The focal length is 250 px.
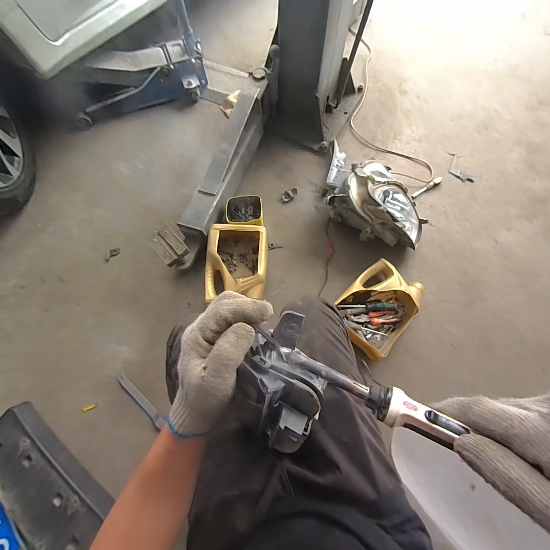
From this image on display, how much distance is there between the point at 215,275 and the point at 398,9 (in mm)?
1874

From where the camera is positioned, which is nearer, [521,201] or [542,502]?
[542,502]

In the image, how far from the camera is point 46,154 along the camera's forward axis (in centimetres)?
110.7

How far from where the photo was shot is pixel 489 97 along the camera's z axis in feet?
3.91

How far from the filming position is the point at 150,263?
0.96m

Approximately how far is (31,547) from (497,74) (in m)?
2.67

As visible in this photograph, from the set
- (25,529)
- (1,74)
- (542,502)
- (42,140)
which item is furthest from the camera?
(42,140)

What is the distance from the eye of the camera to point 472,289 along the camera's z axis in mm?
873

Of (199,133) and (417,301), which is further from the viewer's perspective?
(199,133)

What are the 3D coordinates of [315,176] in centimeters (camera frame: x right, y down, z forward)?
(17.8, -43.2, 107.8)

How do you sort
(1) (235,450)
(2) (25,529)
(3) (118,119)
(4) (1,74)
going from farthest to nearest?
(3) (118,119) > (4) (1,74) > (2) (25,529) > (1) (235,450)

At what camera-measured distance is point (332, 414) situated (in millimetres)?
388

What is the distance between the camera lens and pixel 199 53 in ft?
3.88

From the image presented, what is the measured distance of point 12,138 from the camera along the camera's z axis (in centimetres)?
99.4

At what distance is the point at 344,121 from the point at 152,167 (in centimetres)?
92.1

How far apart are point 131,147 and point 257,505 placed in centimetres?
138.9

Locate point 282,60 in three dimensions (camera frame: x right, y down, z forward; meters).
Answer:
(0.031, -0.837, 0.960)

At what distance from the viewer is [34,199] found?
1040 mm

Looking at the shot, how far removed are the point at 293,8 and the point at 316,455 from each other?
4.140ft

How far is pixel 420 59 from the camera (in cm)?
135.3

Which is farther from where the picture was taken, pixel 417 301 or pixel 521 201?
pixel 521 201

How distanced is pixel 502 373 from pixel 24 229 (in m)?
1.80

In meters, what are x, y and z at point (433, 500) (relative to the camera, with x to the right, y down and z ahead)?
(0.419, 0.598, 0.652)
